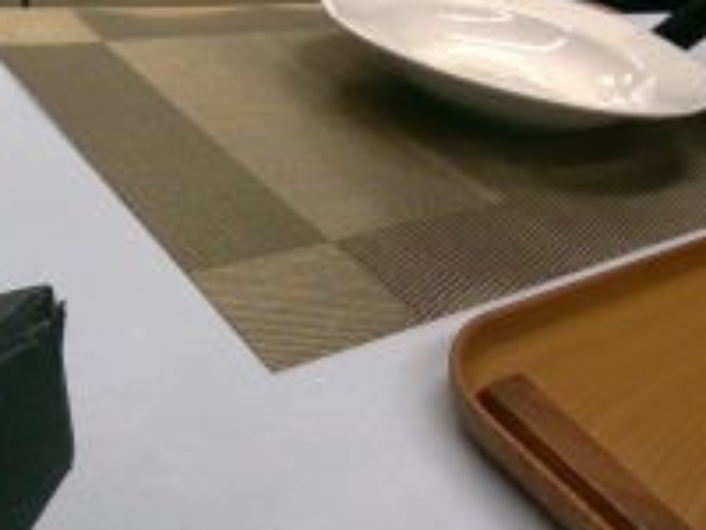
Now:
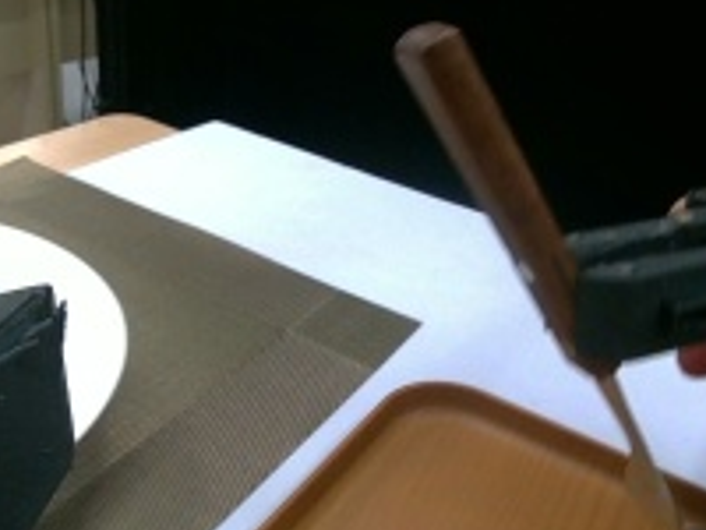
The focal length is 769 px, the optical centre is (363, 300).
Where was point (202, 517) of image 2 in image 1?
out of view
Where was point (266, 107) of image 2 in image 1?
hidden
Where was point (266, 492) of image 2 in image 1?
out of view
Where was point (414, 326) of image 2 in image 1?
out of view
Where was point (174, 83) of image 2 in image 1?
hidden
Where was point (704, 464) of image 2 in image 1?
out of view
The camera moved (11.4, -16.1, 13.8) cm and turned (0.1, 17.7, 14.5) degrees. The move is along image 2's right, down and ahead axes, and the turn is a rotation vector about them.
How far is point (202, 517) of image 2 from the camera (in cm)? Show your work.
Same point in image 1: out of view, so can't triangulate
Depth by eye ≈ 27.8 cm
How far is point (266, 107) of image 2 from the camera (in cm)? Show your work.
Same point in image 1: hidden, so can't triangulate
Depth by eye ≈ 134.1 cm
